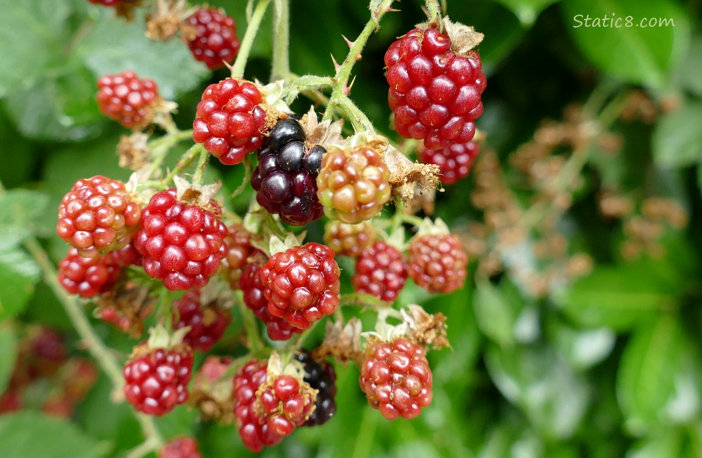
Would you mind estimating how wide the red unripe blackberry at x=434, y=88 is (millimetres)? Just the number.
17

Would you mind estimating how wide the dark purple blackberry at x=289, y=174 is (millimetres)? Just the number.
11

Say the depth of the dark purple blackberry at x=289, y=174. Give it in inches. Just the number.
4

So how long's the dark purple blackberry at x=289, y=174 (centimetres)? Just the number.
2

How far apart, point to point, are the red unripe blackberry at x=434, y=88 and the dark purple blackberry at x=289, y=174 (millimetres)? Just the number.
28

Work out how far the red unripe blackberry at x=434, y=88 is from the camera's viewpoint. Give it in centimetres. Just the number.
11

